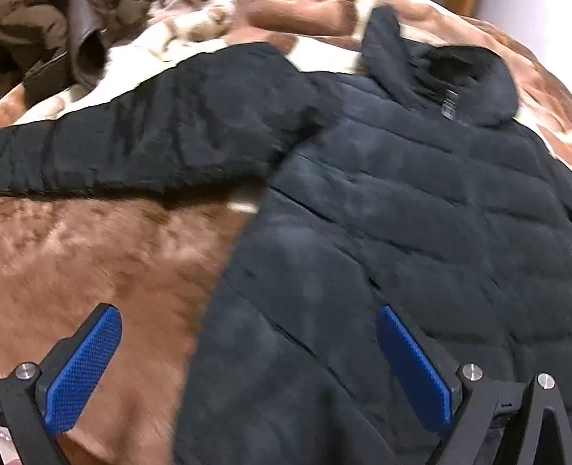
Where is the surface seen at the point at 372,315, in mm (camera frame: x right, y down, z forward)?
(59, 56, 197)

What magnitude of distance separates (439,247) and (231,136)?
207 mm

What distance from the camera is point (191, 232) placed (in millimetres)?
255

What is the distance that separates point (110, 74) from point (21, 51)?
19.8cm

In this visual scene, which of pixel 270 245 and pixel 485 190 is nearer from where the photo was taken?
pixel 270 245

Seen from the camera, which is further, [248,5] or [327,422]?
[248,5]

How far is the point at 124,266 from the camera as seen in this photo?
0.715ft

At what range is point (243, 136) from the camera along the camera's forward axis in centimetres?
25.8

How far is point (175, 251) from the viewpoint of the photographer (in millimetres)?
243

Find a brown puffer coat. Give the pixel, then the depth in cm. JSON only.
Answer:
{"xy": [41, 1], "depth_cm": 29.1}

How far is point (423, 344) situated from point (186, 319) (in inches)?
6.35

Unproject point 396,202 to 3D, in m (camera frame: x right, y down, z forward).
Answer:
(0.101, -0.026, 0.267)

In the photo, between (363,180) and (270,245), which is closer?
(270,245)

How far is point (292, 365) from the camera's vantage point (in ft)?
0.528

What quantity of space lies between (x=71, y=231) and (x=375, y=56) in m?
0.447

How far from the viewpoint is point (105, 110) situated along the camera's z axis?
0.965ft

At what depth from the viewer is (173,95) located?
0.901 ft

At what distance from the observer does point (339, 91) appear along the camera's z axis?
34.8 centimetres
